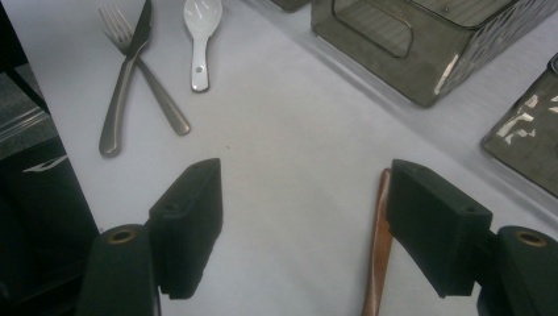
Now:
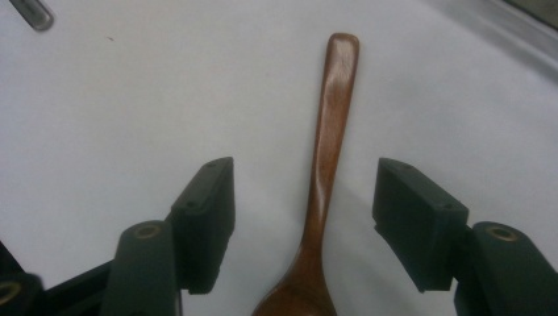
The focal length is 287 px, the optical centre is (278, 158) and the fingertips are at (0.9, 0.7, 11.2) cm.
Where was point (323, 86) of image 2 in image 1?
[377, 201]
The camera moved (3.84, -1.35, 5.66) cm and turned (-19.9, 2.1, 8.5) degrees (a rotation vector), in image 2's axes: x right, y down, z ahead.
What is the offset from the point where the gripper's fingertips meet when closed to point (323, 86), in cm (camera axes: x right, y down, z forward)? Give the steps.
Match in image 1: (377, 201)
Lens distortion: small
With the camera's turn undone = (377, 201) rotated by (19.9, -2.1, -8.5) degrees = (365, 86)
Disparity in x = 365 - 323 = 42 px
Pixels from centre = 365 - 278 = 87 px
Depth = (focal length * move right - pixels from centre * move ahead) / disparity = (287 * 3.84 - 87 * 5.66) / 42 = (1102.08 - 492.42) / 42 = 609.66 / 42 = 14.5 cm
Right of the camera = (x - centre x) * depth / focal length = (323 - 278) * 14.5 / 287 = 2.3 cm
Down from the camera = (y - centre y) * depth / focal length = (86 - 158) * 14.5 / 287 = -3.6 cm
Offset = (right, down, depth) - fingertips = (2.3, -3.6, 14.5) - (0.9, 0.7, 11.2) = (1.4, -4.3, 3.3) cm
Would the fingertips close on that exact spot? no
